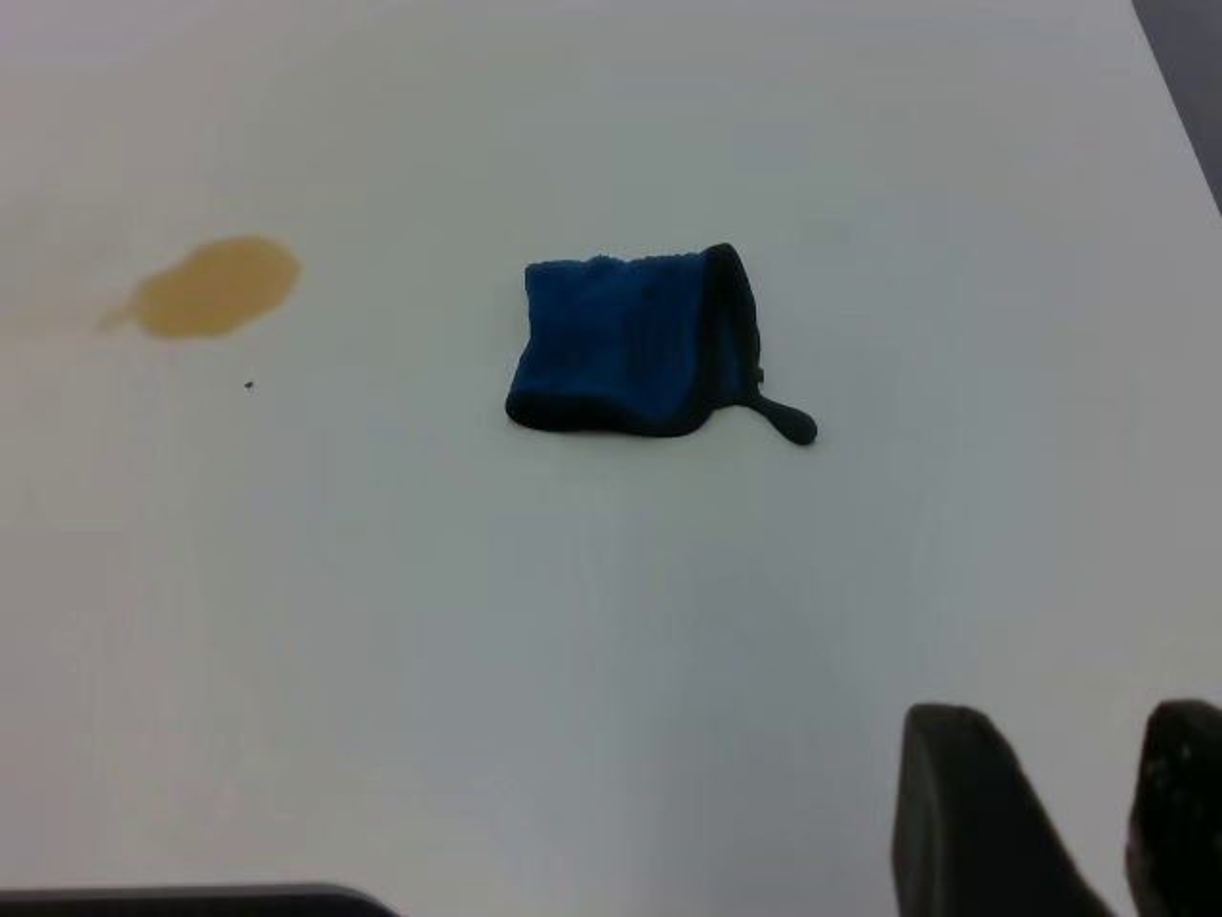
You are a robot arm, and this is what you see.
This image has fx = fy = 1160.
**Question:** What's the real length of the stain seen at (x=207, y=289), longest dimension?
A. 86 mm
B. 147 mm
C. 50 mm
**Answer:** A.

**Question:** How far away from the viewer does the rag seen at (x=631, y=348) sit?
A. 574 mm
B. 263 mm
**Answer:** A.

**Question:** Estimate the real-world distance between the stain seen at (x=207, y=289) and the rag seen at (x=631, y=348).
A. 437 mm
B. 232 mm
C. 123 mm
D. 65 mm
**Answer:** B.

